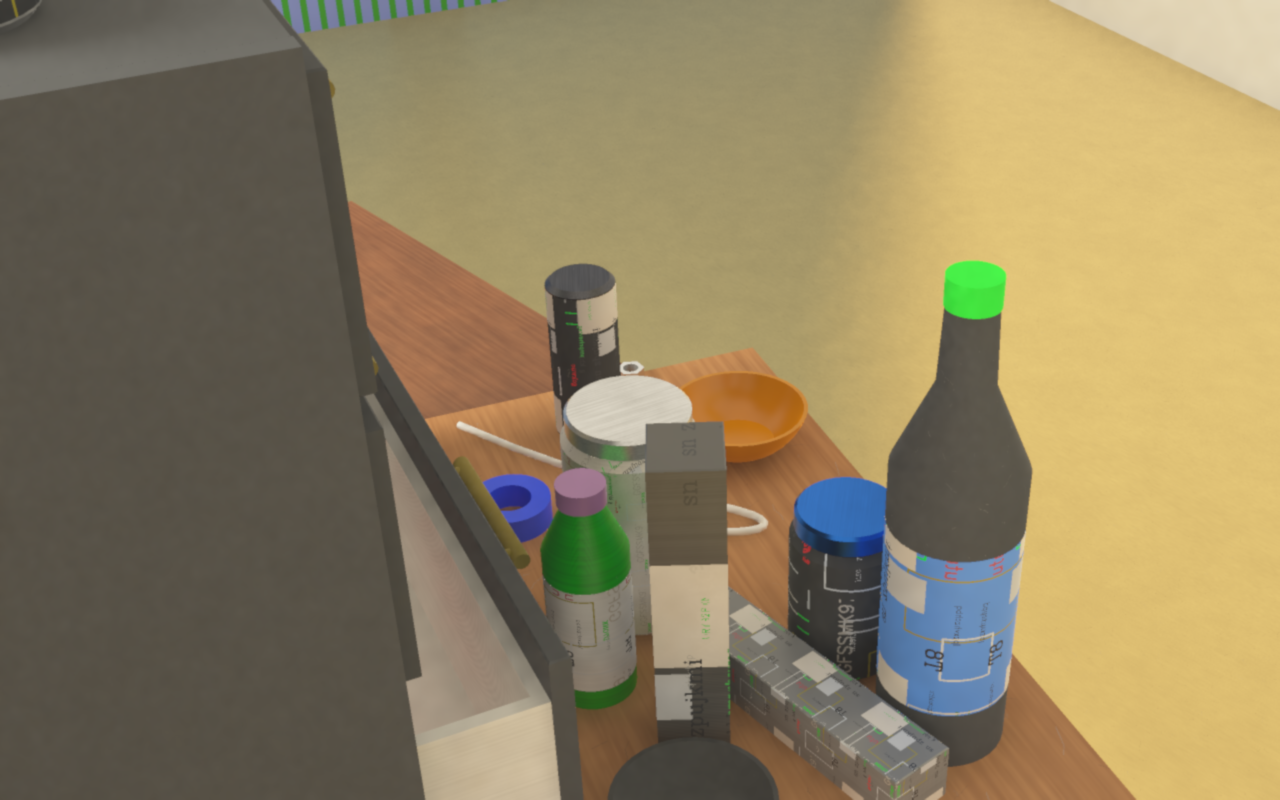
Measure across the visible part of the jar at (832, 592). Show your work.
Actual size ~ 11.1 cm
Endpoints: (829, 659), (839, 477)
Size in pixels = sqrt((839 - 829)**2 + (659 - 477)**2) = 182 px
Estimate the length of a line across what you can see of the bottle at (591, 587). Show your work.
Actual size ~ 5.2 cm
Endpoints: (544, 591), (631, 585)
Size in pixels = sqrt((631 - 544)**2 + (591 - 585)**2) = 87 px
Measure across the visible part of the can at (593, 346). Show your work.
Actual size ~ 5.1 cm
Endpoints: (550, 350), (618, 344)
Size in pixels = sqrt((618 - 550)**2 + (350 - 344)**2) = 68 px
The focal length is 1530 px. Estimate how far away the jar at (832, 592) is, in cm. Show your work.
Depth = focal length * actual size / size in pixels = 1530 * 11.1 / 182 = 93.3 cm
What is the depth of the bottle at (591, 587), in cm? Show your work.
Depth = focal length * actual size / size in pixels = 1530 * 5.2 / 87 = 91.4 cm
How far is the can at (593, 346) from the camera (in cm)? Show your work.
Depth = focal length * actual size / size in pixels = 1530 * 5.1 / 68 = 114.7 cm
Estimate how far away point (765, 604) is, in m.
1.015
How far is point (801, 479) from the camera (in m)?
1.134
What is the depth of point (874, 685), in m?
0.945
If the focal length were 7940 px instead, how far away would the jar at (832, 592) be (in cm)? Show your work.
Depth = focal length * actual size / size in pixels = 7940 * 11.1 / 182 = 484.3 cm
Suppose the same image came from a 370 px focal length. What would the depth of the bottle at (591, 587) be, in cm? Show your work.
Depth = focal length * actual size / size in pixels = 370 * 5.2 / 87 = 22.1 cm
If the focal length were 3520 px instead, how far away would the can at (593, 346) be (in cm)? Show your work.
Depth = focal length * actual size / size in pixels = 3520 * 5.1 / 68 = 264.0 cm
